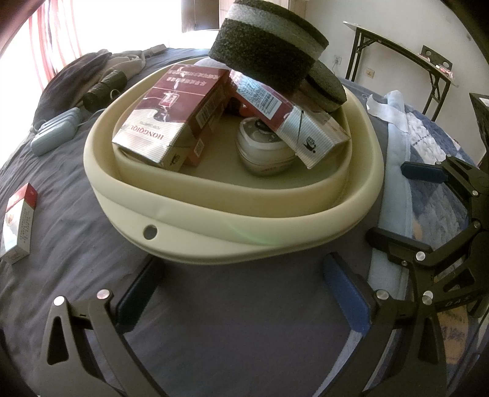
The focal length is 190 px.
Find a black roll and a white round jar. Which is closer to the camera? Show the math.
Black roll: at (103, 89), depth ≈ 18.1 cm
White round jar: at (262, 146), depth ≈ 10.8 cm
Comparison: 10.8 < 18.1
Answer: white round jar
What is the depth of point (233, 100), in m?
0.135
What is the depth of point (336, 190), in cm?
10.3
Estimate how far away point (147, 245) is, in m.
0.068
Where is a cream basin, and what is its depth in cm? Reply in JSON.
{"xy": [213, 195], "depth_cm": 8.9}
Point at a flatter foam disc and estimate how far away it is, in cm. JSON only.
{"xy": [327, 82], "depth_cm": 13.7}
